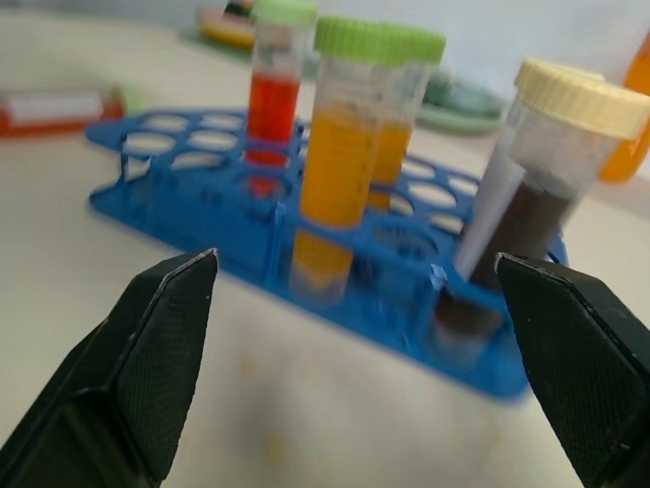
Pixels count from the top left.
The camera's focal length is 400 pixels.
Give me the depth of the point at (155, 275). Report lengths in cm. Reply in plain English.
The point at (155, 275) is at a depth of 7 cm.
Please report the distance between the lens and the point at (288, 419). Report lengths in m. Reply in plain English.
The point at (288, 419) is at a depth of 0.14 m.
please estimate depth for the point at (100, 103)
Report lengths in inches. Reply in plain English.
In this image, the depth of the point at (100, 103) is roughly 12 in.
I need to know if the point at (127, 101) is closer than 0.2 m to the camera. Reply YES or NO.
NO
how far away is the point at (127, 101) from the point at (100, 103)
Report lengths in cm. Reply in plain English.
The distance of the point at (100, 103) from the point at (127, 101) is about 2 cm.
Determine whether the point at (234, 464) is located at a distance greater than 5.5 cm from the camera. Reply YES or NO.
YES
